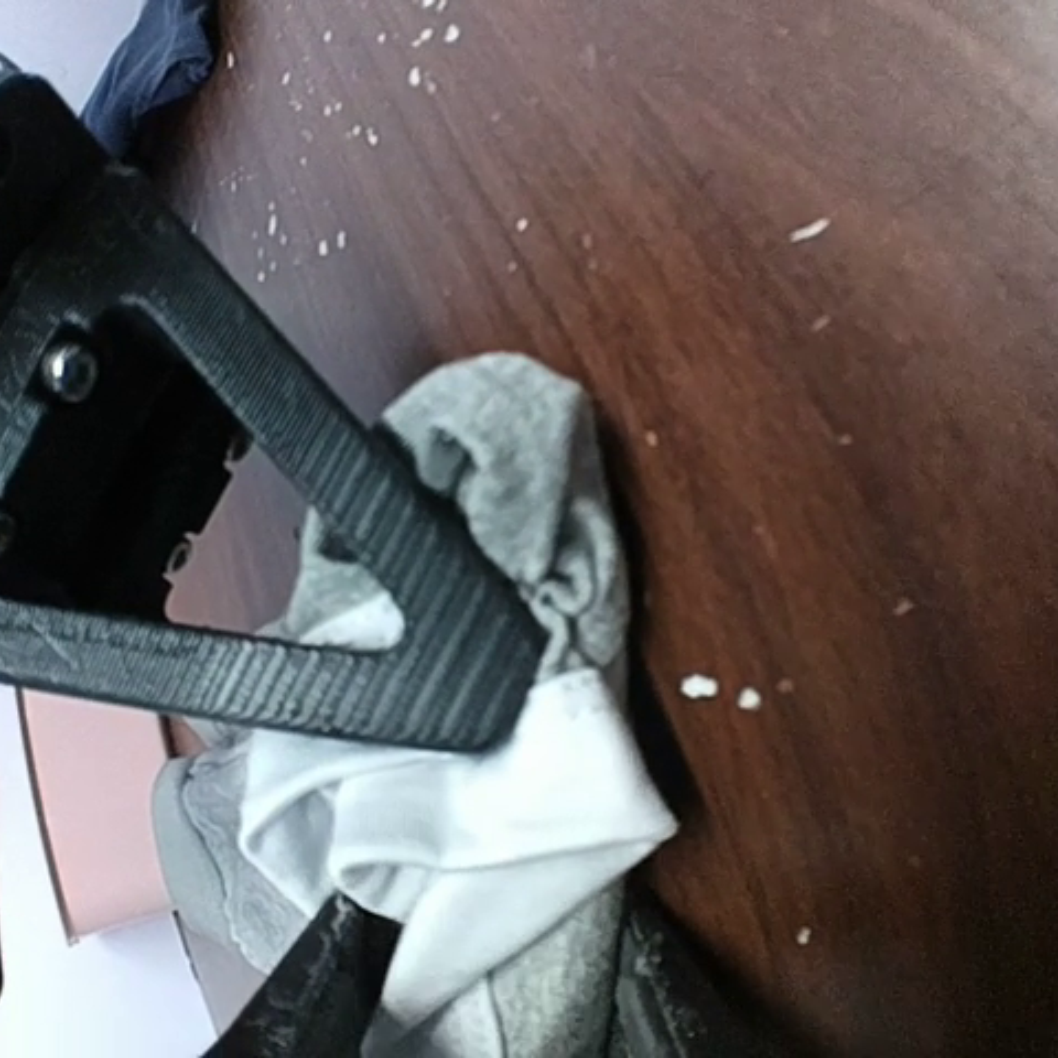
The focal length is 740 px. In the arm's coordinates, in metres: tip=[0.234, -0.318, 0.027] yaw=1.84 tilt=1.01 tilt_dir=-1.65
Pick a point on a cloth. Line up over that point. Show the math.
Cloth: at (497, 854)
Where the gripper would land: (586, 895)
Error right in the picture ≈ 0.016 m (measured parallel to the ground, though from here the point appears left of the landing spot)
Error up in the picture ≈ 0.026 m
Picture right, in the arm's axes = (cos(yaw), sin(yaw)) = (cos(1.84), sin(1.84)) = (-0.266, 0.964)
Picture up, in the arm's axes = (-sin(yaw), cos(yaw)) = (-0.964, -0.266)
Move = error right · picture right + error up · picture up = 0.016 · (-0.266, 0.964) + 0.026 · (-0.964, -0.266) = (-0.029, 0.009) m
New position = tip + move = (0.234, -0.318) + (-0.029, 0.009) = (0.205, -0.309) m
Distance to move = √((-0.029)² + 0.009²) = 0.030 m
Lined up to begin with (within 0.02 m)? 0.030 ≥ 0.02, so no
